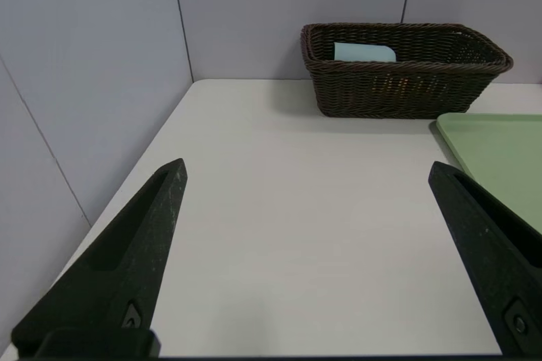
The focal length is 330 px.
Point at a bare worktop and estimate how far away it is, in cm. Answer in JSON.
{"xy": [285, 224], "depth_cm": 35.2}
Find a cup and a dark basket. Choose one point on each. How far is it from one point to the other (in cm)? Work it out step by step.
Cup: pixel (364, 51), depth: about 55.4 cm
Dark basket: pixel (406, 86), depth: about 47.9 cm
Gap in the image plane: about 9.1 cm
Depth gap = 55.4 - 47.9 = 7.5 cm
Straight-line distance = sqrt(gap in the image plane^2 + depth gap^2) = sqrt(9.1^2 + 7.5^2) = 11.8 cm
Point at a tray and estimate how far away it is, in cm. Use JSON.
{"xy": [534, 168], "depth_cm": 41.7}
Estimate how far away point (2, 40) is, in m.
0.255
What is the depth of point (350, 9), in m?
0.585
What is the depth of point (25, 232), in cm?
28.3
